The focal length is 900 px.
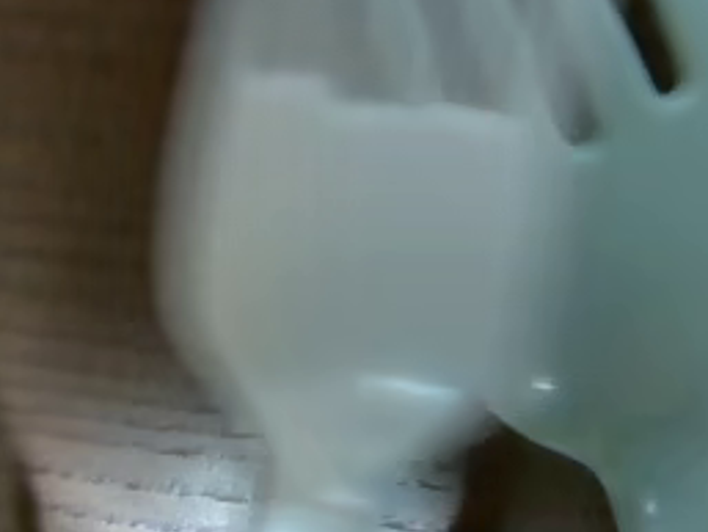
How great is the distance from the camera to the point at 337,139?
7.1cm

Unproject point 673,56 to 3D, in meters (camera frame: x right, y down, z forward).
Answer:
(0.022, -0.015, 0.068)

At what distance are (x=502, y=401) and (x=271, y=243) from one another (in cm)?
2.4

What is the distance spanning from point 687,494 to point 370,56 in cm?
5.0

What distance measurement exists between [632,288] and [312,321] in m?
0.026

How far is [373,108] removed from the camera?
70 millimetres

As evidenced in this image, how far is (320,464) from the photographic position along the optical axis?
0.287 ft

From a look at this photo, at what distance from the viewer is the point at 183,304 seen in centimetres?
8.0

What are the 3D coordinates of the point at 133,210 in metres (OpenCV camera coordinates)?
(-0.019, -0.005, 0.075)

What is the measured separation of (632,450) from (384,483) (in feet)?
0.076

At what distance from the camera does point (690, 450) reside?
0.083 m

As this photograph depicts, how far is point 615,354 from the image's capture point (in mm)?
77

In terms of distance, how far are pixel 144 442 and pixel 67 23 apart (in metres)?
0.041

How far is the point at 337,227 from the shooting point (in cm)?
7.4

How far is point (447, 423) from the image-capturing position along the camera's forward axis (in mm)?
85

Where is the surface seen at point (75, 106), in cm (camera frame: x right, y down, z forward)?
(-2.3, -1.3, 7.1)

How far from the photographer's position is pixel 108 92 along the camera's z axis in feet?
0.232
